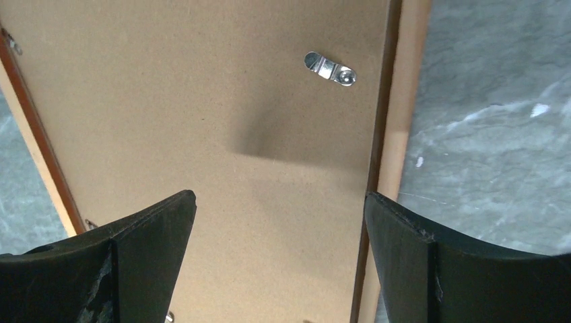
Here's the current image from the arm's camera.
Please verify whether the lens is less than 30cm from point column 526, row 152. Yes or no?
Yes
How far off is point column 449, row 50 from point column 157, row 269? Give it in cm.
19cm
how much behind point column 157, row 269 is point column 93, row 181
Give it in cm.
18cm
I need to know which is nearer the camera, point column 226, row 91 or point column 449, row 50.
Point column 449, row 50
